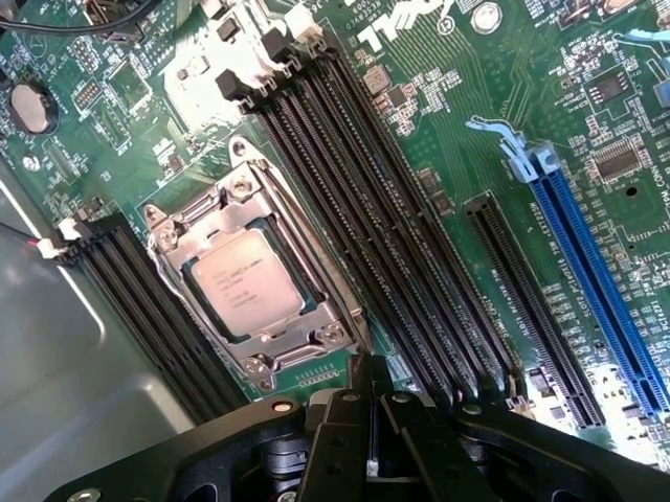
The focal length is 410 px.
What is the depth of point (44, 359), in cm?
18.5
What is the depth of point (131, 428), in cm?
20.6
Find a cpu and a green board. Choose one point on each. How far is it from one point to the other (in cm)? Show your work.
Cpu: at (248, 281), depth ≈ 17.0 cm
Green board: at (441, 157), depth ≈ 13.7 cm
Offset in the image plane ≈ 8.3 cm
Depth offset = 17.0 − 13.7 = 3.3 cm
Total distance = √(offset in the image plane² + depth offset²) = √(8.3² + 3.3²) = 8.9 cm
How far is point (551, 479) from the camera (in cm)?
8.3
